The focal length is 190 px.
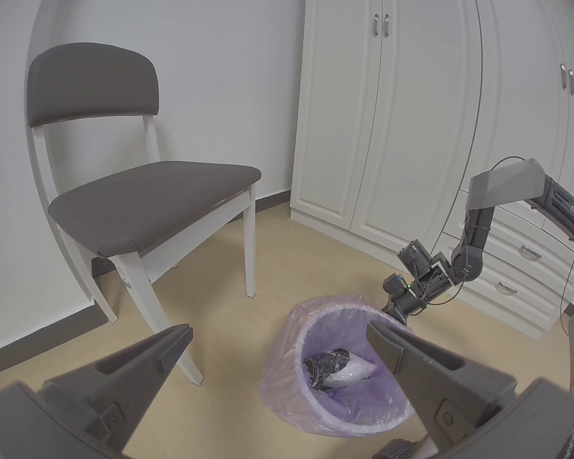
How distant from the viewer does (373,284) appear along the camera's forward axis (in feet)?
2.46

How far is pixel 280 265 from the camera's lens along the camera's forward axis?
0.81 m

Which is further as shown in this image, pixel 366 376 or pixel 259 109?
pixel 259 109

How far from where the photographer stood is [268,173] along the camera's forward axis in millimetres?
1201

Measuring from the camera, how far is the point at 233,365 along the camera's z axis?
0.42 meters

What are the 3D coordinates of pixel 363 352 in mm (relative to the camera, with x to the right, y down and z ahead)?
(177, 276, 367)

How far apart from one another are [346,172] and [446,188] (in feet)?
1.44

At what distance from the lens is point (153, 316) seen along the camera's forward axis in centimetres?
21.7

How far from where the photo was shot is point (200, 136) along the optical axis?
0.76m

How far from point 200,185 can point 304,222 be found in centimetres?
89.9

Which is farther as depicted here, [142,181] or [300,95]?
[300,95]

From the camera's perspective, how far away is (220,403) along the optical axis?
32.9 centimetres

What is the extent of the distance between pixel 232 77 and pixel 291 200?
0.75m

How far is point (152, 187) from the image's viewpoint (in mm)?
280

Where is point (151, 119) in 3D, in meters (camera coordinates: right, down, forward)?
(-0.426, -0.357, 0.464)

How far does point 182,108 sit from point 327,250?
93.8cm

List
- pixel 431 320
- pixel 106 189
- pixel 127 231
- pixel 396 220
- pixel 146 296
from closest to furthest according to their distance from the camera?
1. pixel 127 231
2. pixel 146 296
3. pixel 106 189
4. pixel 431 320
5. pixel 396 220

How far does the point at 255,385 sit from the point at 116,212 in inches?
18.79

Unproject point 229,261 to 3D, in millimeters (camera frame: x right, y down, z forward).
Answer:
(-250, 140, 800)

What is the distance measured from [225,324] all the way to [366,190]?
786 mm

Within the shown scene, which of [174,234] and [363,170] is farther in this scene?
[363,170]

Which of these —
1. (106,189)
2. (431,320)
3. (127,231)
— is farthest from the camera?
(431,320)

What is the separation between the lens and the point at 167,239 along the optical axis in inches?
8.98
